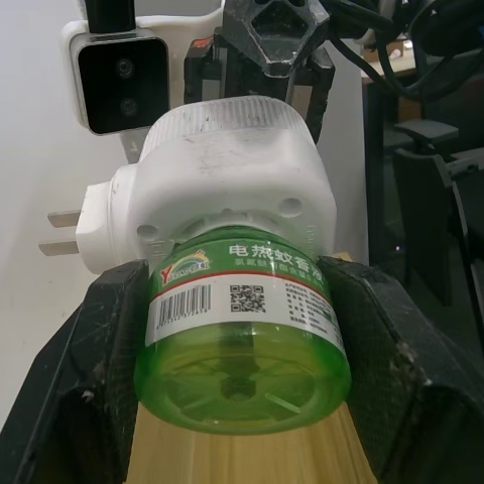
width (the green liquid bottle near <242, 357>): 1.4 inches
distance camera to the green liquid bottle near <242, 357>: 2.6 inches
